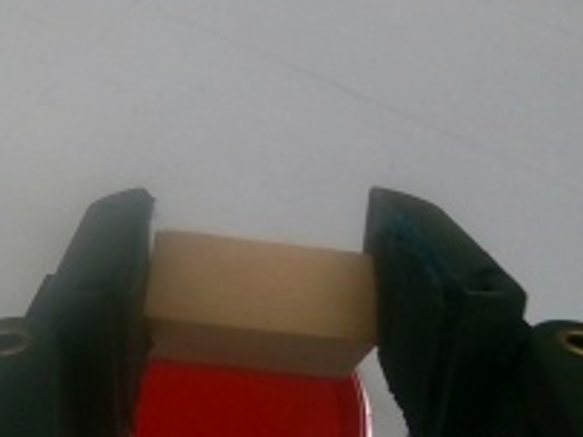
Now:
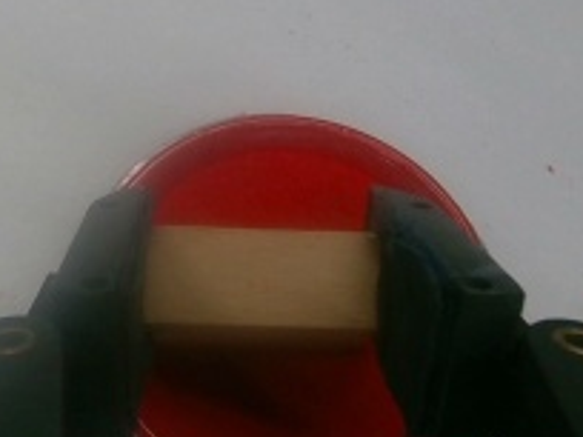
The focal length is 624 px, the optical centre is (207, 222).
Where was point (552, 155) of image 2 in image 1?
hidden
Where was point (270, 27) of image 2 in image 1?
[210, 205]
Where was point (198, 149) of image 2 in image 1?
hidden
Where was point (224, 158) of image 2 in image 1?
hidden
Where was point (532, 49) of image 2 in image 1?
hidden
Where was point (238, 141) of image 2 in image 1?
hidden
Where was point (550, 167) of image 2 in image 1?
hidden
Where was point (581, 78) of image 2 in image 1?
hidden
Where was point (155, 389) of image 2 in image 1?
out of view
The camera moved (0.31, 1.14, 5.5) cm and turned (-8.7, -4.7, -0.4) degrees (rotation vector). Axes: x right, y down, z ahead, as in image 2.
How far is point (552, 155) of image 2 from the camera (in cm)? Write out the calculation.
In image 1: hidden, so can't triangulate
Estimated depth ≈ 14.8 cm
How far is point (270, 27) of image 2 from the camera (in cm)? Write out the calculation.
In image 1: (210, 205)
Lens distortion: small
With the camera's turn undone = (210, 205) rotated by (8.7, 4.7, 0.4) degrees = (262, 109)
Parallax in y = 109 − 27 = 82 px
Pixels from centre = 109 − 222 = -113 px
Depth = (focal length × move down − pixels from centre × move ahead) ÷ parallax = (624 × 1.14 − (-113) × 5.5) ÷ 82 = (711.36 − (-621.5)) ÷ 82 = 1332.86 ÷ 82 = 16.3 cm
